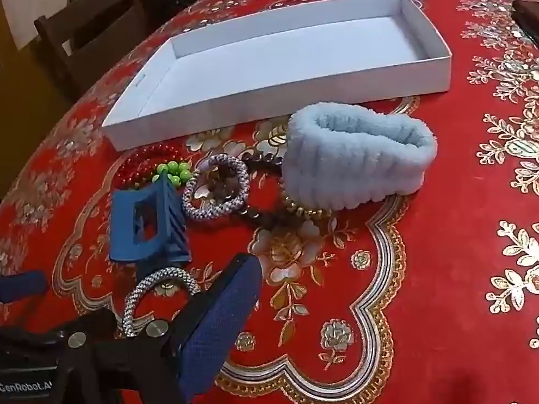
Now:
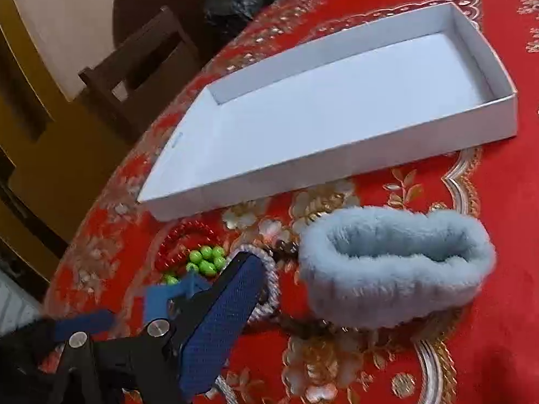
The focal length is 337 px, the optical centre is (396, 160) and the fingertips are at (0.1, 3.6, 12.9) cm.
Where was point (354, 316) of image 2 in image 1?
[328, 184]
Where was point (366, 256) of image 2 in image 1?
[343, 131]
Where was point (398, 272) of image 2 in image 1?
[368, 142]
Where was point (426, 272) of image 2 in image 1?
[388, 145]
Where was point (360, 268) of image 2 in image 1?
[340, 136]
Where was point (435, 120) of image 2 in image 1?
[383, 67]
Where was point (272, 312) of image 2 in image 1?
[242, 204]
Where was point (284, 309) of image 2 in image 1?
[252, 205]
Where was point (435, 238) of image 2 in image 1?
[392, 130]
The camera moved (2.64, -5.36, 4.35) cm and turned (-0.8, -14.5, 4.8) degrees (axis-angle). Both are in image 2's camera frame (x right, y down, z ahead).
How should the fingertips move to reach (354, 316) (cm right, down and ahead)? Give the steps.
Same point in image 1: (328, 184)
Lens distortion: too large to triangulate
Estimated depth ≈ 13.0 cm
Right of the camera ≈ -1.8 cm
Down from the camera ≈ 6.5 cm
Offset = (right, down, depth) − fingertips = (-1.8, 6.5, 13.0) − (0.1, 3.6, 12.9) = (-1.9, 2.9, 0.1) cm
Is that point where the fingertips would close? no
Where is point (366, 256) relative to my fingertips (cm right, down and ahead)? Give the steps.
Same point in image 1: (343, 131)
Lens distortion: small
Without the rotation = (343, 131) rotated by (0.8, 14.5, -4.8) degrees = (426, 127)
Shift in y = 127 − 256 = -129 px
Pixels from centre = 127 − 160 = -33 px
Depth = (focal length × move down − pixels from centre × move ahead) / shift = (337 × (-5.36) − (-33) × 4.35) / (-129) = (-1806.32 − (-143.55)) / (-129) = -1662.77 / (-129) = 12.9 cm
Right of the camera = (x − centre x) × depth / focal length = (366 − 396) × 12.9 / 337 = -1.1 cm
Down from the camera = (y − centre y) × depth / focal length = (256 − 160) × 12.9 / 337 = 3.7 cm
Offset = (right, down, depth) − fingertips = (-1.1, 3.7, 12.9) − (0.1, 3.6, 12.9) = (-1.2, 0.1, 0.0) cm
Is that point where the fingertips would close? yes
